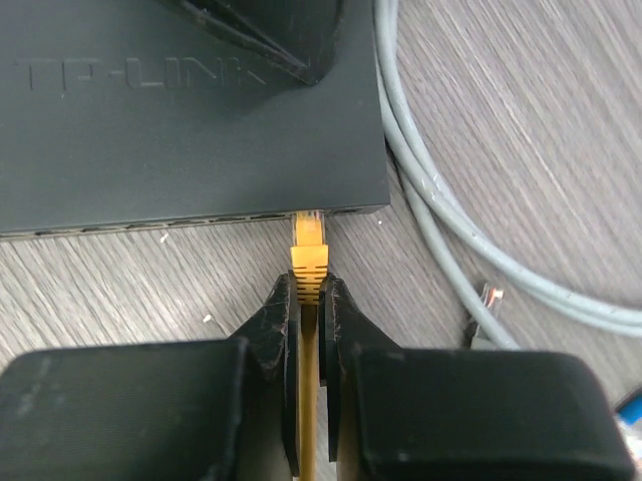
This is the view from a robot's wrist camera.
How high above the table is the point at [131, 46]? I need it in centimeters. 2.6
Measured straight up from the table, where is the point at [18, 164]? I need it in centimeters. 2.6
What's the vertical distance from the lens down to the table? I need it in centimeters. 15.6
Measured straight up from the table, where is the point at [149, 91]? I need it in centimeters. 2.6
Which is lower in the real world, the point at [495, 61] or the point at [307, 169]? point at [495, 61]
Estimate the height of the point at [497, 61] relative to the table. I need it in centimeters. 0.0
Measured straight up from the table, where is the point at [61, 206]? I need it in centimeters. 2.5
